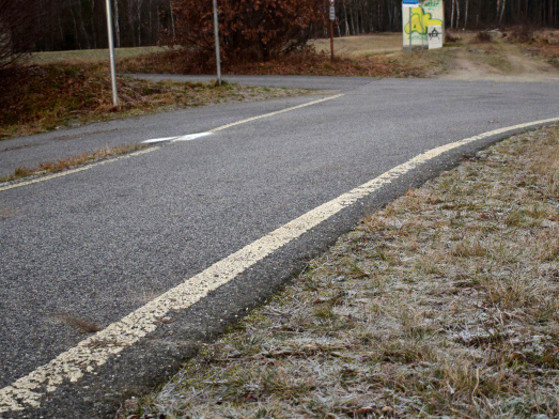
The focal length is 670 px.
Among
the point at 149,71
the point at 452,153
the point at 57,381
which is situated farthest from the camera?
the point at 149,71

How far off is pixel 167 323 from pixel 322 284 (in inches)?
27.3

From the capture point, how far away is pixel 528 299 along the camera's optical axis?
8.62 ft

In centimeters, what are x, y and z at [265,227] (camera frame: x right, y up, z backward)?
(-7, -10, -398)

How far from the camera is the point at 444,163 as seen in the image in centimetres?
571

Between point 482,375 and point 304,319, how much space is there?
0.80 metres

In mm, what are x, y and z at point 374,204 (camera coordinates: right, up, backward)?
(636, 34, -4362)

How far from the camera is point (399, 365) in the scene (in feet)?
7.13

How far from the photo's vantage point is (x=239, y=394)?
2.09 m

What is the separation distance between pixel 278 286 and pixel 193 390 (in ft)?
3.01

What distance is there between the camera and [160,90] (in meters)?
14.7

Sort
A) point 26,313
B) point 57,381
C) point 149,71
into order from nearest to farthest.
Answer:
point 57,381 < point 26,313 < point 149,71

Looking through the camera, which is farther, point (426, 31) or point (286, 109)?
point (426, 31)

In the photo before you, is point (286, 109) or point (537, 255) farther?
point (286, 109)

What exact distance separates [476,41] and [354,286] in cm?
3994

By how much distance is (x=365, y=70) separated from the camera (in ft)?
73.0

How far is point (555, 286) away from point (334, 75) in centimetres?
1890

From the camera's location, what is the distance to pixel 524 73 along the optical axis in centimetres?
2187

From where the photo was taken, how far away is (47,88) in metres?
13.8

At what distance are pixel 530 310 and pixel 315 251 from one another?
1.23 meters

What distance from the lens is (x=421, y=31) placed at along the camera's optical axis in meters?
31.4

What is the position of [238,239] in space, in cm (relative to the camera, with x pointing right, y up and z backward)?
(-21, -16, -377)

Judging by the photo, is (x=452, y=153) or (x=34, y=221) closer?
(x=34, y=221)
